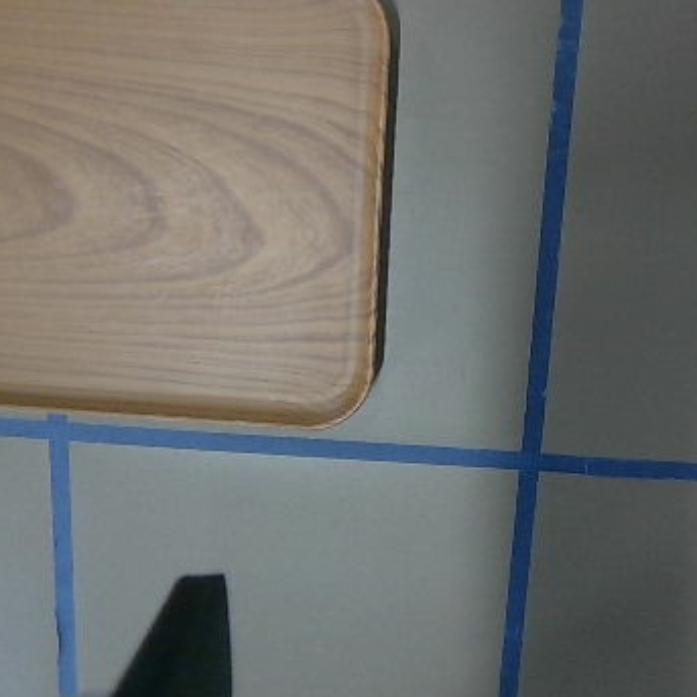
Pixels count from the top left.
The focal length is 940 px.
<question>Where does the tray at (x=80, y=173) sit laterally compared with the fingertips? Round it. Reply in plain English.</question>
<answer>Roughly 19 centimetres to the left.</answer>
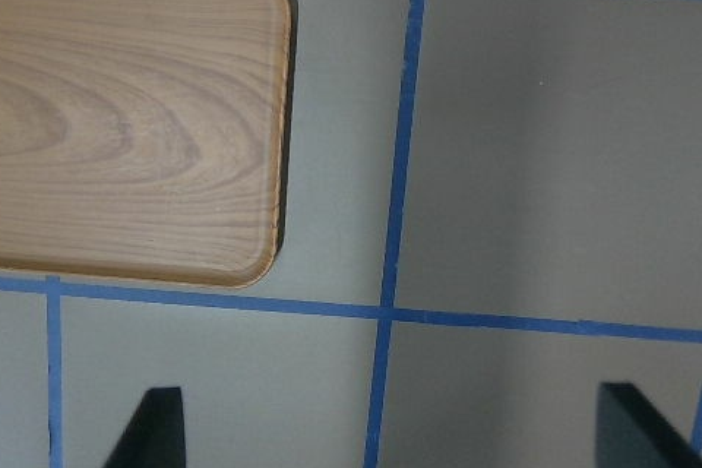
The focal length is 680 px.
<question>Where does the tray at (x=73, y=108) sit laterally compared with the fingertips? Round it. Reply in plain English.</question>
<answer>Roughly 19 centimetres to the left.</answer>
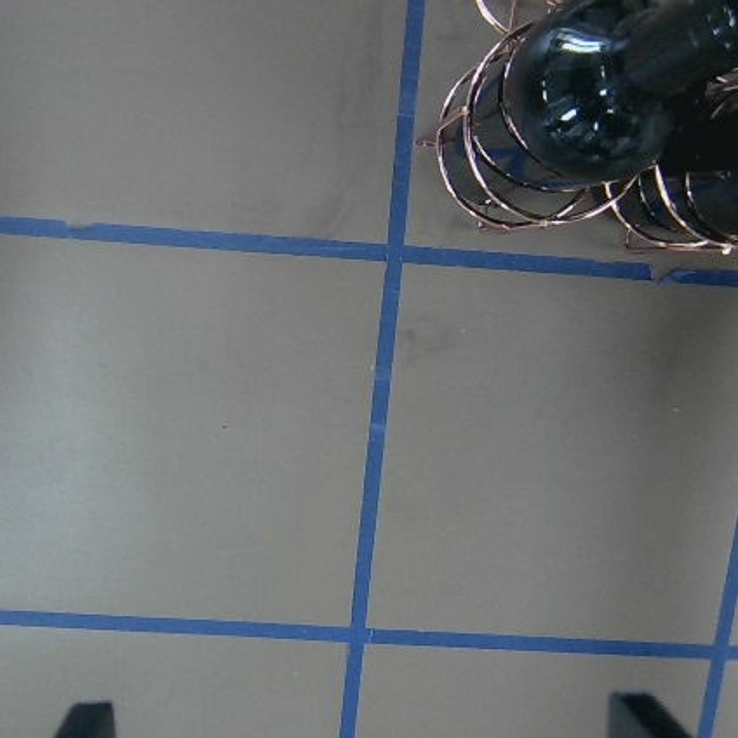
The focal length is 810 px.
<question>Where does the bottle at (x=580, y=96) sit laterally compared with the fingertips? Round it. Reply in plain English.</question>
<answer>Roughly 9 centimetres to the right.</answer>
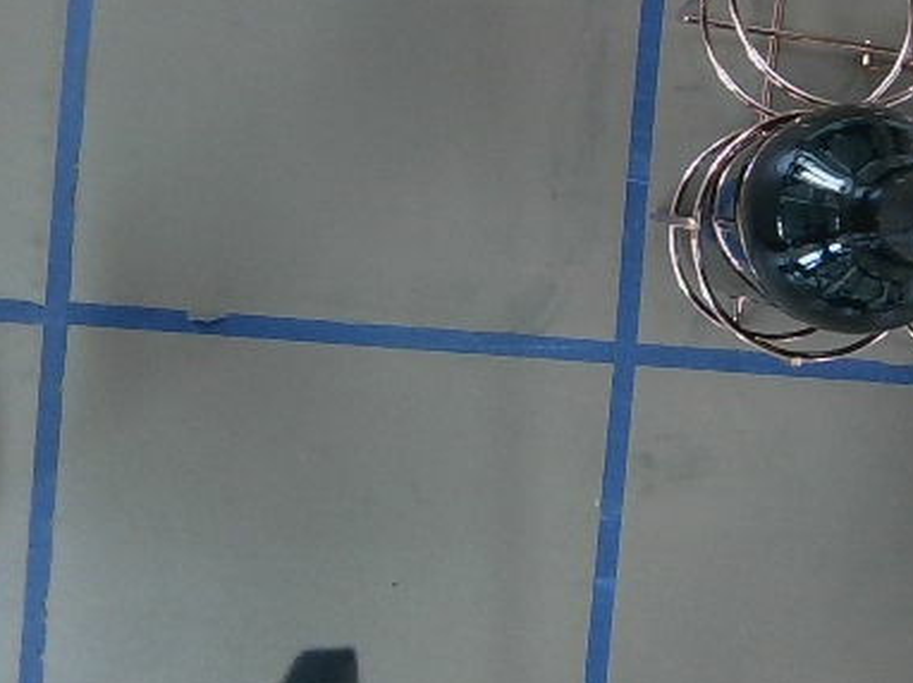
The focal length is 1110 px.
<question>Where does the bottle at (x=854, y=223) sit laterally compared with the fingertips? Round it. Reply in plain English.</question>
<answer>Roughly 6 centimetres to the right.</answer>
